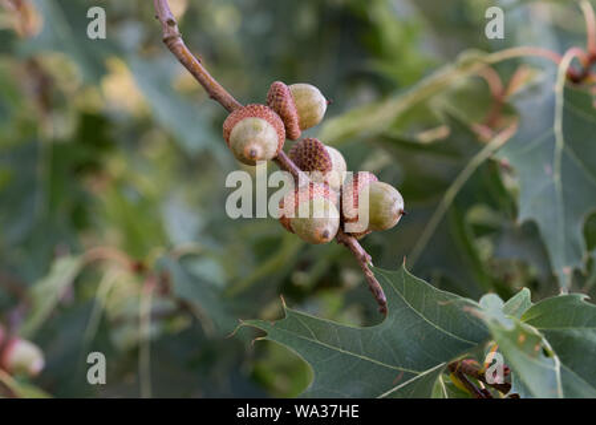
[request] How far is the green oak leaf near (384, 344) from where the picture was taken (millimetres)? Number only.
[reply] 310
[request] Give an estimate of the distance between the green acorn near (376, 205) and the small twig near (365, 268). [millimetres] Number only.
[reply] 20
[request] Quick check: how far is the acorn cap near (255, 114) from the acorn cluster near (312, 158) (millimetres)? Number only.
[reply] 21
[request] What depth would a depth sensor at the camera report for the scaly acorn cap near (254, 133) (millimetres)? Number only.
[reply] 285
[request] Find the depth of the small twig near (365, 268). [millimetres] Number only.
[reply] 285
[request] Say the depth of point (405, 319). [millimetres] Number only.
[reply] 310
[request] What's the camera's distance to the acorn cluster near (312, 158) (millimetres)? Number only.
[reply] 301
